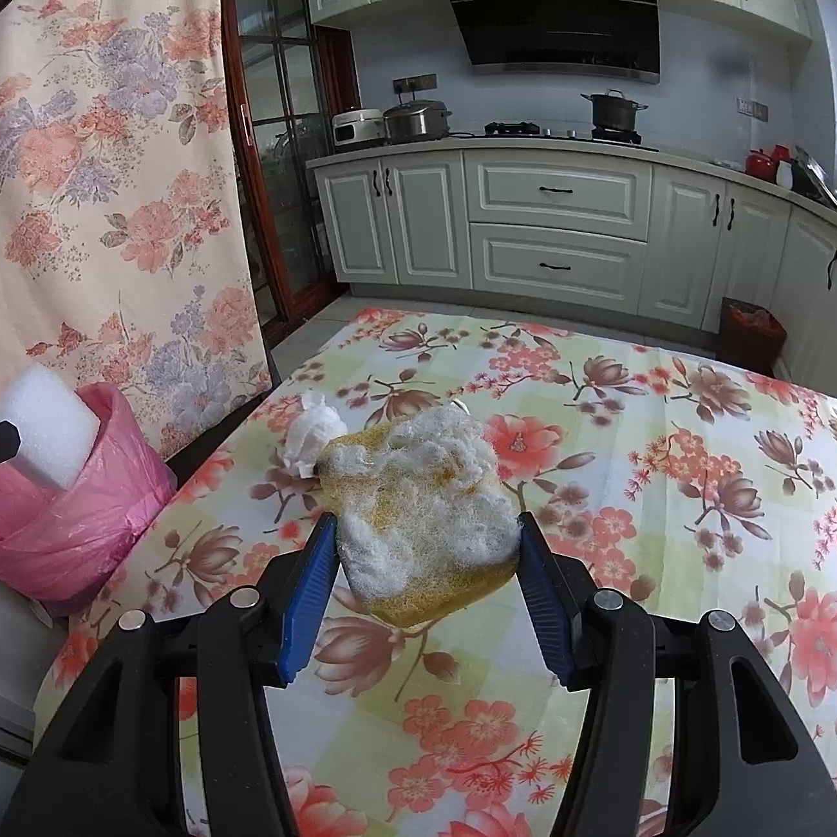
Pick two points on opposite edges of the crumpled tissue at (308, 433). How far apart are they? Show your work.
Real size ~ 5.7 cm
Opposite edges: (284, 465), (330, 406)
Size in pixels = sqrt((330 - 284)**2 + (465 - 406)**2) = 75 px
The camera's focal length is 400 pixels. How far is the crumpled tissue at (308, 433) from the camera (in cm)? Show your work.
Distance from the camera = focal length * real size / size in pixels = 400 * 5.7 / 75 = 30.4 cm
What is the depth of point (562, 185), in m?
1.231
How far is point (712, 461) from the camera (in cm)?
25.9
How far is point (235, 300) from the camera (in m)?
0.633
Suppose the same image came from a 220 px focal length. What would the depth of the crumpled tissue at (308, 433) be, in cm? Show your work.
Distance from the camera = focal length * real size / size in pixels = 220 * 5.7 / 75 = 16.7 cm
